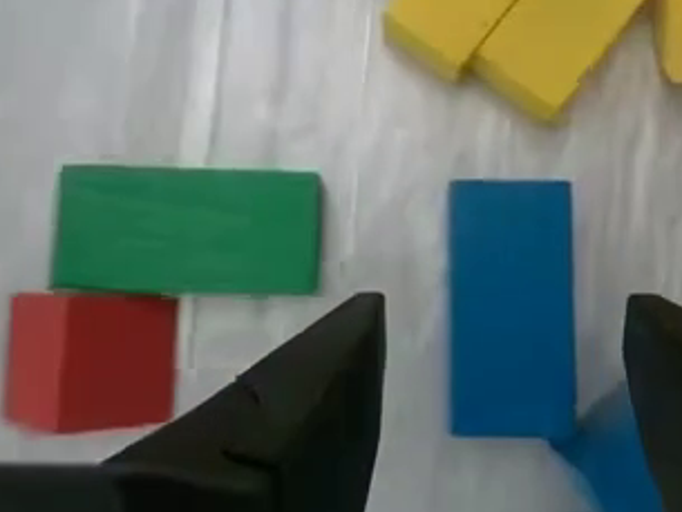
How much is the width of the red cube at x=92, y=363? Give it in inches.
roughly 1.5 in
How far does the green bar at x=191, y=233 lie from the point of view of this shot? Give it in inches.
Estimated at 6.6 in.
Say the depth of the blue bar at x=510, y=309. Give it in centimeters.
That's 16.9 cm.
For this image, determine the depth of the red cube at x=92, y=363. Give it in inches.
Looks like 6.4 in.
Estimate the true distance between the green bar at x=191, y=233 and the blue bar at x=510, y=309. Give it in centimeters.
Around 7.6 cm, point to point.
